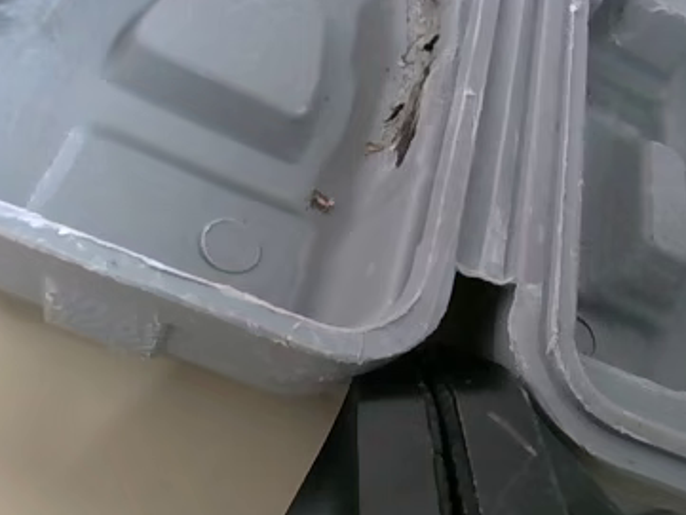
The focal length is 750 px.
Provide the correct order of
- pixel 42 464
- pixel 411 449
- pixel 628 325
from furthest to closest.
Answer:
pixel 628 325
pixel 42 464
pixel 411 449

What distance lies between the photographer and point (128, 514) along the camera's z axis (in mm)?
89

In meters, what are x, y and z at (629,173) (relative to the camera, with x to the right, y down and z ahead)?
(0.050, -0.014, 0.132)

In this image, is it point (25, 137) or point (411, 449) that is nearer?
point (411, 449)

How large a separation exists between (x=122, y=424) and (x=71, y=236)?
30mm

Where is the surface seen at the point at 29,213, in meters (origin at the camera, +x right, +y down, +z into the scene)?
(-0.030, -0.004, 0.074)

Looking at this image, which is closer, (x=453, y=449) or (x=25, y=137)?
(x=453, y=449)

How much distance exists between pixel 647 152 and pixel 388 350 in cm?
8.0

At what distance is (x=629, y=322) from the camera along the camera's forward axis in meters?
0.120

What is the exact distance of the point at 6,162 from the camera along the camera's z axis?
0.103 meters

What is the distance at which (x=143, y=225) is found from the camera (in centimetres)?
10.3

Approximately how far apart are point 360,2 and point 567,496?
10.1 cm

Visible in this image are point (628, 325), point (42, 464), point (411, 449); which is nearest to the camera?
point (411, 449)

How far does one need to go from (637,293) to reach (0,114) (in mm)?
99

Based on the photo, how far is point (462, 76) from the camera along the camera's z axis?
0.326ft

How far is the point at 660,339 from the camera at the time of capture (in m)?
0.120

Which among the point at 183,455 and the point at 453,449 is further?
the point at 183,455

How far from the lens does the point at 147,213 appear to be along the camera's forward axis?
0.104 metres

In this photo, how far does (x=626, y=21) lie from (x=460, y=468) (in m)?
0.114

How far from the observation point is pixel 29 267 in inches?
3.08

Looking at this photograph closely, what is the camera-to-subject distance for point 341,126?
121 millimetres

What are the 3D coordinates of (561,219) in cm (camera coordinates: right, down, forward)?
(2.6, -0.4, 9.2)
